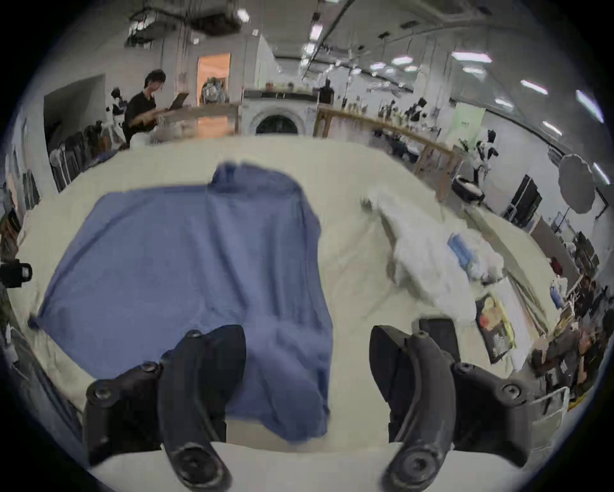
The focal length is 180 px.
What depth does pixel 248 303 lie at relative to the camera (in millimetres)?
222

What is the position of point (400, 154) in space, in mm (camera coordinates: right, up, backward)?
(2087, 2039, -3406)

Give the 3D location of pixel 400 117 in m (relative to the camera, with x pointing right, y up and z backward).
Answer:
(3.231, 4.434, -4.688)

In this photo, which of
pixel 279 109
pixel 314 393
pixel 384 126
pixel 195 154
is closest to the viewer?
pixel 314 393

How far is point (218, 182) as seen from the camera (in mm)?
384

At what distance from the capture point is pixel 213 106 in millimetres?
1103

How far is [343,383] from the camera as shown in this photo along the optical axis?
0.170 metres

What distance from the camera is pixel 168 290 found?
216mm

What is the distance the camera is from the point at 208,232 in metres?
0.303

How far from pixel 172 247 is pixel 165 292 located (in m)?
0.092

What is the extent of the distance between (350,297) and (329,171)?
0.422 metres

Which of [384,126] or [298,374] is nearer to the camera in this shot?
[298,374]

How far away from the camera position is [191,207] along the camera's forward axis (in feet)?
1.129

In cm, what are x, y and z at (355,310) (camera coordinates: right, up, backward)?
(6.8, -8.9, -23.7)

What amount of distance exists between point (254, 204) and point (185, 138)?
172.2 cm

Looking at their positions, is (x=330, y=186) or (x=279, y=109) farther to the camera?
(x=279, y=109)

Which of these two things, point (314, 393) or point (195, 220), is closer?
point (314, 393)

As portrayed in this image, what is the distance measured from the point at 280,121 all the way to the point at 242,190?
48.23 inches

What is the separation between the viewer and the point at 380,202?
0.413 m

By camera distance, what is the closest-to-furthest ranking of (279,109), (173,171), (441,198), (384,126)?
(173,171)
(279,109)
(384,126)
(441,198)

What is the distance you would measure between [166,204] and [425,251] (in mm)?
556

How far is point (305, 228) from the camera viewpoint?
1.033 ft

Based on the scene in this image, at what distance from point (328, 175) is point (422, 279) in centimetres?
39.9
